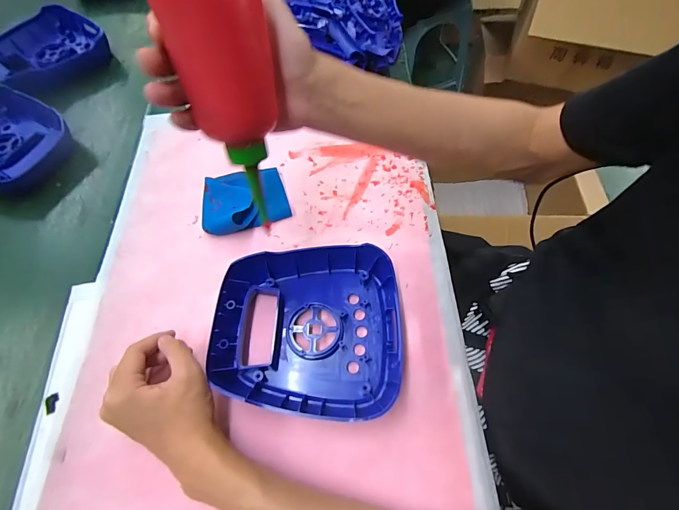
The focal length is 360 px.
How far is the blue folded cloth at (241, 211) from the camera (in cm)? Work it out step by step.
Edges: (202, 210), (286, 195)
Physical size ≈ 10.6 cm
Size in pixels = √((286 - 202)² + (210 - 195)²) = 85 px
Distance from the camera = focal length · physical size / size in pixels = 360 · 10.6 / 85 = 44.9 cm
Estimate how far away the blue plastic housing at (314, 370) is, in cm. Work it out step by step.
Edges: (209, 335), (403, 334)
Physical size ≈ 19.4 cm
Size in pixels = √((403 - 209)² + (335 - 334)²) = 194 px
Distance from the camera = focal length · physical size / size in pixels = 360 · 19.4 / 194 = 36.0 cm
